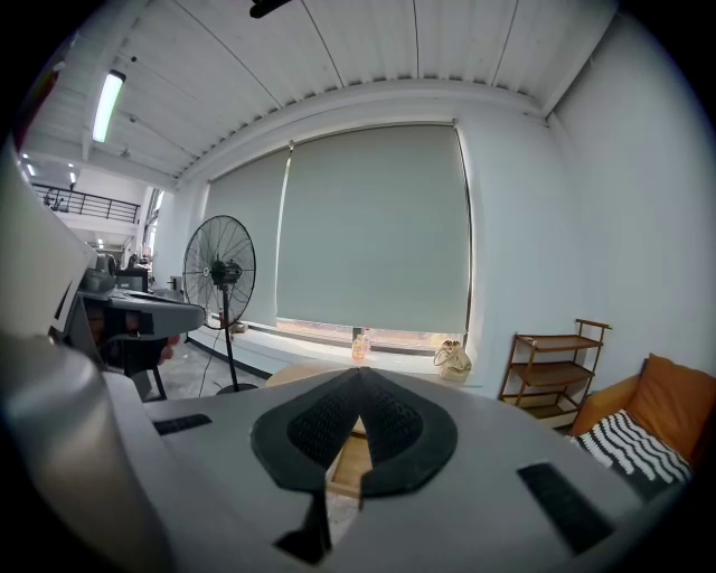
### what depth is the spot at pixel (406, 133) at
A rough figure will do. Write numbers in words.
One hundred twenty-five centimetres.

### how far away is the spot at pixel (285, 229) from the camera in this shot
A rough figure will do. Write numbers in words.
One hundred fifty-six centimetres.

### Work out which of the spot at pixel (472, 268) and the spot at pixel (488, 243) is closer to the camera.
The spot at pixel (488, 243).

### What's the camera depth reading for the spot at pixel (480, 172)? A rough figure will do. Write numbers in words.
Ninety-six centimetres.

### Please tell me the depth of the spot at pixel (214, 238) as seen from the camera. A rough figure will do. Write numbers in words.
Ninety-four centimetres.

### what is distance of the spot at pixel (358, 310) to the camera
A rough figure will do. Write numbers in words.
One hundred forty centimetres.

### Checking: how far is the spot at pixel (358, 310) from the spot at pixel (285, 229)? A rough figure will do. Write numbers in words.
One hundred seven centimetres.

